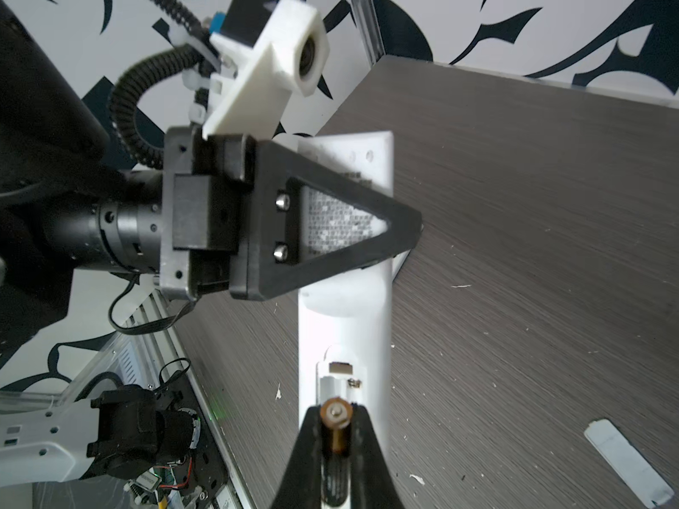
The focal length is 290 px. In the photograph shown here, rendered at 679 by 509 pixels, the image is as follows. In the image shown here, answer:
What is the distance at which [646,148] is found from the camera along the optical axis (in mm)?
361

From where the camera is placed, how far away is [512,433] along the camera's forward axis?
0.966 ft

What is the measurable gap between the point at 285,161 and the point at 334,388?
0.338ft

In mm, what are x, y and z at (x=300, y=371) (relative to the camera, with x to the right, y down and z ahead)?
(-21, 57, 147)

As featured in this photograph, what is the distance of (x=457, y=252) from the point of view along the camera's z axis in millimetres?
399

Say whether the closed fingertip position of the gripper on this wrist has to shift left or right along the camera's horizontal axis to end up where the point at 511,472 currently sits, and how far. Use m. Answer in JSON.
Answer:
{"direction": "right", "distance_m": 0.173}

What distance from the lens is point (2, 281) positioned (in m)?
0.13

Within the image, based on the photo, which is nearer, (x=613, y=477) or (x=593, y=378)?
(x=613, y=477)

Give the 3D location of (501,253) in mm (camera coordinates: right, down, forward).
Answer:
(211, -1, 375)

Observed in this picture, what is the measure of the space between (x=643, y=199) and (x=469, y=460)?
1.131 ft

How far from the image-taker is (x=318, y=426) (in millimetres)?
81

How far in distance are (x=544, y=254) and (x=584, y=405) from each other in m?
0.16

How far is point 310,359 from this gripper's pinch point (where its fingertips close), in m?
0.05

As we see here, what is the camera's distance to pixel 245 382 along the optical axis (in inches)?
17.44

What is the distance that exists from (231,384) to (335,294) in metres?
0.40

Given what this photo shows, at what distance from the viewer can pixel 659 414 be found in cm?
26.1

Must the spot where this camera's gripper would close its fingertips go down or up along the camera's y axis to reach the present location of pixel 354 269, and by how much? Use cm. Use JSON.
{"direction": "up", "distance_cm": 4.4}

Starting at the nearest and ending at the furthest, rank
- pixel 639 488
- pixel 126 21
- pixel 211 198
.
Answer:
pixel 211 198 < pixel 639 488 < pixel 126 21

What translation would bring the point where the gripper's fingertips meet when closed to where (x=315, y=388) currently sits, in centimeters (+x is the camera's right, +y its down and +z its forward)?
(-1.0, 1.1, 4.8)

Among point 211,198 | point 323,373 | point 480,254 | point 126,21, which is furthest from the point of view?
point 126,21

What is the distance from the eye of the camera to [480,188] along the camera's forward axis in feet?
1.40

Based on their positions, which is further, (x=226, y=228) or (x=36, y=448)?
(x=36, y=448)

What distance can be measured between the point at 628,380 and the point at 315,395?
0.33 metres

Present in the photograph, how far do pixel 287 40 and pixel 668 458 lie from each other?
42.0 centimetres

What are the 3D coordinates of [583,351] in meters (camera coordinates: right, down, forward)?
(0.255, 0.096, 0.300)

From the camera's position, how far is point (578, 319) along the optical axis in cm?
31.4

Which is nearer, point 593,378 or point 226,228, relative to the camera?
point 226,228
